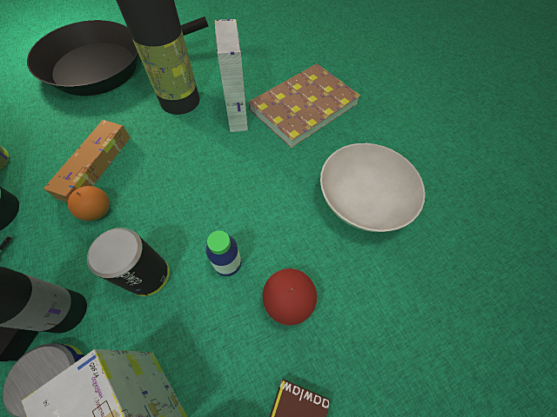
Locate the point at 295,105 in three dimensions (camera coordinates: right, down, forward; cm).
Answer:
(3.7, -22.4, 62.0)

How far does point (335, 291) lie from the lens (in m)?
0.460

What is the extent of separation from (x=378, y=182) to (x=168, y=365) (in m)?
0.467

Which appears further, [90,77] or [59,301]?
[90,77]

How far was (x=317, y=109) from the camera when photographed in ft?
2.025

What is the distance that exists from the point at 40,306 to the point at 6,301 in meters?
0.047

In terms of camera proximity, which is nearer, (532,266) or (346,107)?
(532,266)

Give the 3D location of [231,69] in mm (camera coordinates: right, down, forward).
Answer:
(-80, -234, 479)

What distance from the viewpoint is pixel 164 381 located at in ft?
1.253

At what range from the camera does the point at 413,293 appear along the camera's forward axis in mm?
463

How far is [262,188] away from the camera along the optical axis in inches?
21.52

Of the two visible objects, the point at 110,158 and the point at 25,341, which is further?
the point at 110,158

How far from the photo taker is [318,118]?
60.4cm

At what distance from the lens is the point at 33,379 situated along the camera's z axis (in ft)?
1.188

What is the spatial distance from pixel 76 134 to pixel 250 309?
1.680ft

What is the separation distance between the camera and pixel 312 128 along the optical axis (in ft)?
1.960

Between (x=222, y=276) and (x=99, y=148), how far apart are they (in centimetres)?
33.6

